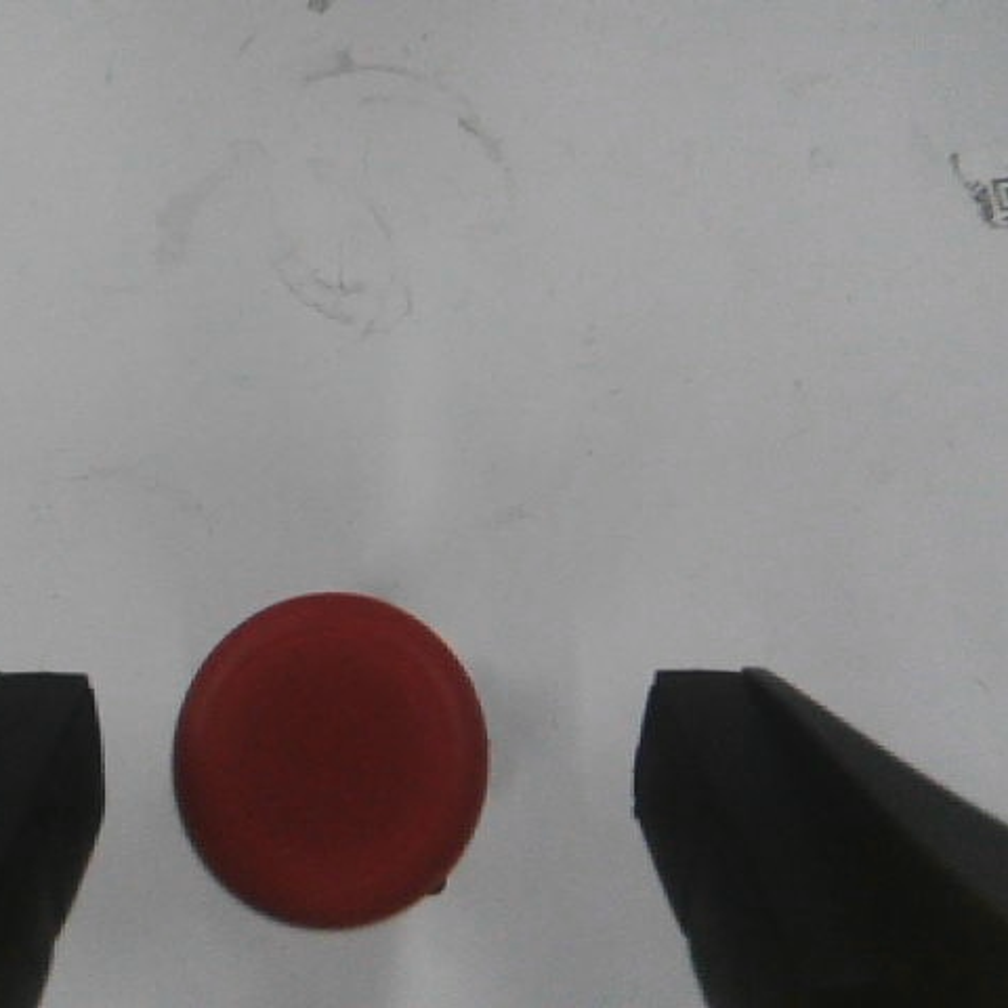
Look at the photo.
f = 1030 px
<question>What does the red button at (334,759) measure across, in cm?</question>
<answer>4.4 cm</answer>
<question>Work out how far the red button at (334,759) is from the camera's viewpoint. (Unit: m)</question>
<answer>0.149 m</answer>
